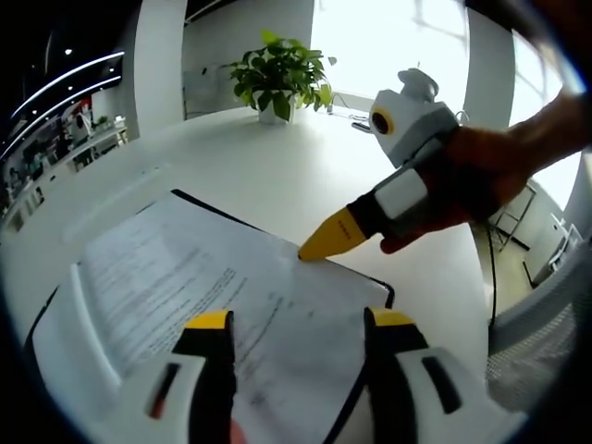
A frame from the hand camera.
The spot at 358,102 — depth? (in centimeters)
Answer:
177.3 centimeters
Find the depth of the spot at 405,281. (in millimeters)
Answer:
159 millimeters
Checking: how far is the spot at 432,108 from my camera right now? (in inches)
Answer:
4.2 inches
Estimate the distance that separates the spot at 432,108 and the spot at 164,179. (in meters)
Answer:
0.389 meters
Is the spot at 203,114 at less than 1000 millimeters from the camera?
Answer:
nope
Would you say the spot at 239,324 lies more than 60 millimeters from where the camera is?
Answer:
yep
